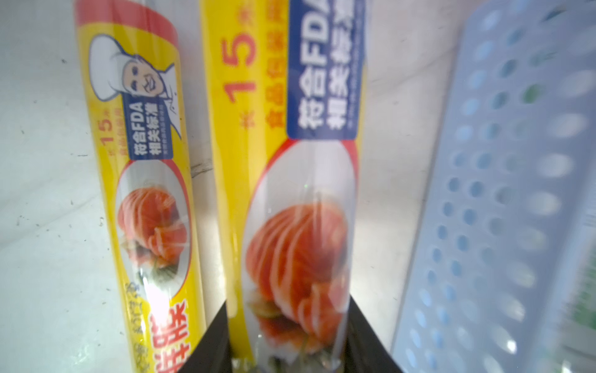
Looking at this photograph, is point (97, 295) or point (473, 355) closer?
point (473, 355)

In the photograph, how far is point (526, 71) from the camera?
9.4 centimetres

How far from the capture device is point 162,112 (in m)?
0.100

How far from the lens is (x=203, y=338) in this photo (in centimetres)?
6.1

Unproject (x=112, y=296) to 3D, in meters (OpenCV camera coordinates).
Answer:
(-0.123, 0.072, 0.142)

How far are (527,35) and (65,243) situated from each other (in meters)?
0.274

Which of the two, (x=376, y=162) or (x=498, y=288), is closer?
(x=498, y=288)

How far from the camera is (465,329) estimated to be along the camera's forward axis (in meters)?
0.111

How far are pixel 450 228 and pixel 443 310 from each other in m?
0.047

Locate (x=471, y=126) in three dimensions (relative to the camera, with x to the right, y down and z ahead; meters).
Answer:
(0.103, -0.031, 0.120)

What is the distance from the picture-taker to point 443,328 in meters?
0.125

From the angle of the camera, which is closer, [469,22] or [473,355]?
[473,355]

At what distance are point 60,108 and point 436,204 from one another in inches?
9.43

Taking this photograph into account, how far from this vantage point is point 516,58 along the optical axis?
9.9 cm

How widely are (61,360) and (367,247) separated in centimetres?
22.8

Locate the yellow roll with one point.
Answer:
[300, 194]

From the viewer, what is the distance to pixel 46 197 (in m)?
0.128

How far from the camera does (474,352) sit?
104mm
